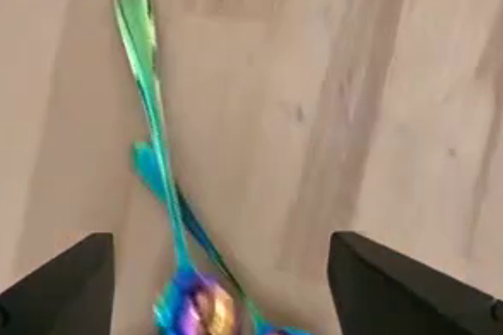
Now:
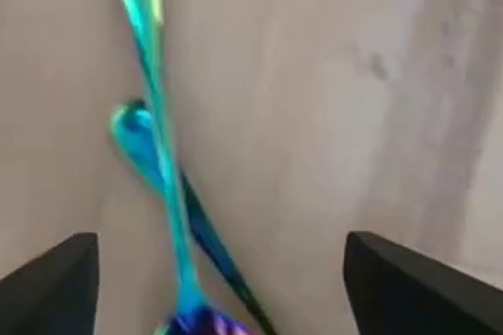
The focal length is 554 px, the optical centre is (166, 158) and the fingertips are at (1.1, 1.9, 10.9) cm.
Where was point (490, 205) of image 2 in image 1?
[371, 199]
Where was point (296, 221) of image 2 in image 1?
[251, 213]
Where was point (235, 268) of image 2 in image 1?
[212, 244]
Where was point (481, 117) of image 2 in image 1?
[365, 144]
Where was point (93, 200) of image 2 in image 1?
[120, 201]
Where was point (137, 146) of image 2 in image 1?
[147, 170]
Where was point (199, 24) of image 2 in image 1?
[186, 90]
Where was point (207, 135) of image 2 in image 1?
[193, 161]
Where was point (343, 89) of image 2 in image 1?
[279, 129]
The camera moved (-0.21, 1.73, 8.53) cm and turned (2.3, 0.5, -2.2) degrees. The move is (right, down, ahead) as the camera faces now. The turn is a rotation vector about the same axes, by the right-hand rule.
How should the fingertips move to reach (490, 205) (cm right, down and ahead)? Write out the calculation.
Same point in image 1: (371, 199)
Lens distortion: small
Without the rotation = (371, 199) rotated by (-2.3, -0.5, 2.2) degrees = (364, 229)
Disparity in x = 364 - 490 = -126 px
Pixels from centre = 364 - 166 = 198 px
Depth = (focal length × move right - pixels from centre × move ahead) / disparity = (554 × (-0.21) - 198 × 8.53) / (-126) = (-116.34 - 1688.94) / (-126) = -1805.28 / (-126) = 14.3 cm
Right of the camera = (x - centre x) × depth / focal length = (490 - 166) × 14.3 / 554 = 8.4 cm
Down from the camera = (y - centre y) × depth / focal length = (205 - 158) × 14.3 / 554 = 1.2 cm
From the fingertips = (right, down, depth) - fingertips = (8.4, 1.2, 14.3) - (1.1, 1.9, 10.9) = (7.3, -0.7, 3.4) cm
Between the fingers? no
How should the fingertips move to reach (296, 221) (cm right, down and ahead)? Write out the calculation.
Same point in image 1: (251, 213)
Lens distortion: small
Without the rotation = (251, 213) rotated by (-2.3, -0.5, 2.2) degrees = (244, 239)
Disparity in x = 244 - 296 = -52 px
Pixels from centre = 244 - 166 = 78 px
Depth = (focal length × move right - pixels from centre × move ahead) / disparity = (554 × (-0.21) - 78 × 8.53) / (-52) = (-116.34 - 665.34) / (-52) = -781.68 / (-52) = 15.0 cm
Right of the camera = (x - centre x) × depth / focal length = (296 - 166) × 15.0 / 554 = 3.5 cm
Down from the camera = (y - centre y) × depth / focal length = (221 - 158) × 15.0 / 554 = 1.7 cm
From the fingertips = (right, down, depth) - fingertips = (3.5, 1.7, 15.0) - (1.1, 1.9, 10.9) = (2.4, -0.2, 4.1) cm
Between the fingers? no
